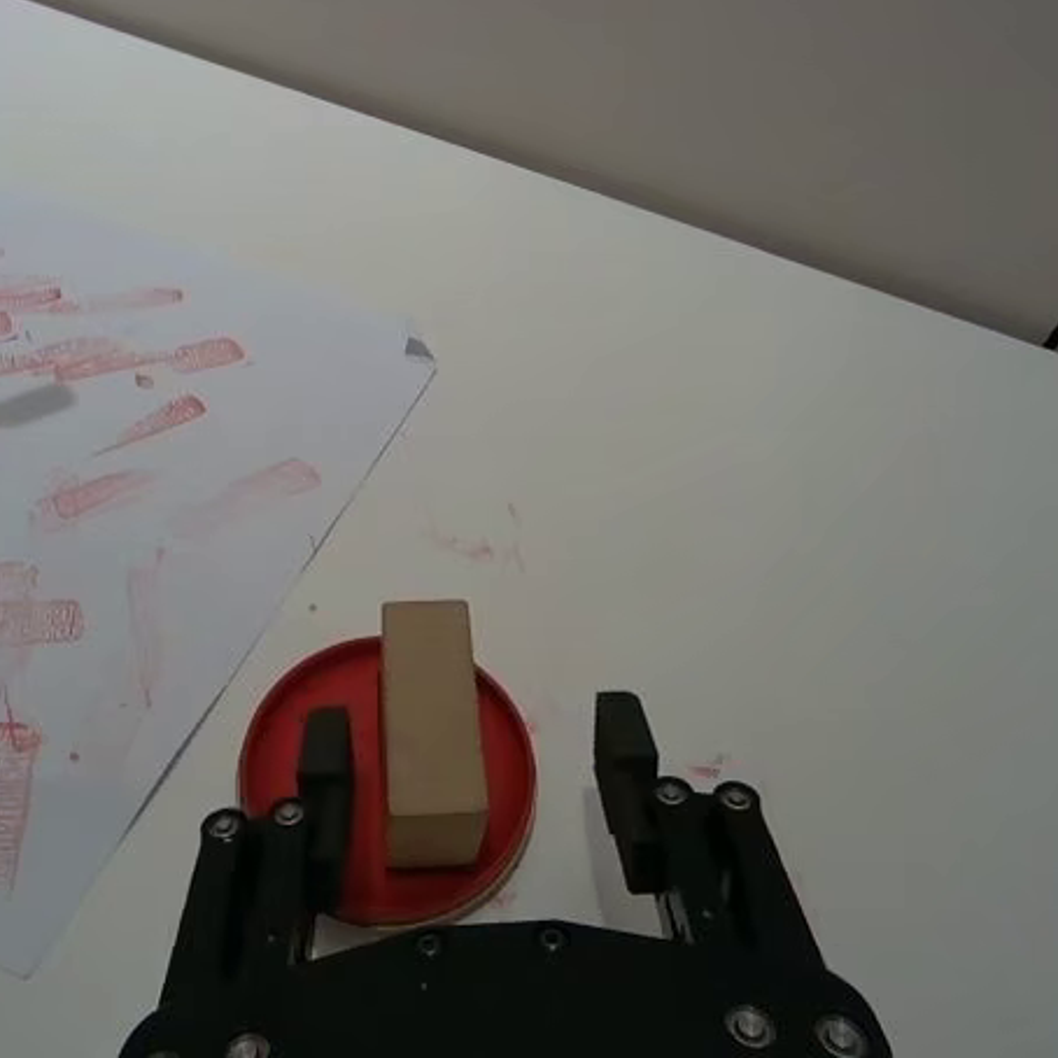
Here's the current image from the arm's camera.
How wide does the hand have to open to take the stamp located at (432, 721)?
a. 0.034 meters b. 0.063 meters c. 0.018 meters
c

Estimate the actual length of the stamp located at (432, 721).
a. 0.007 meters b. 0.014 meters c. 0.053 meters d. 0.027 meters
c

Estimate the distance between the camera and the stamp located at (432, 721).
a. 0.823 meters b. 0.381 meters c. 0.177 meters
c

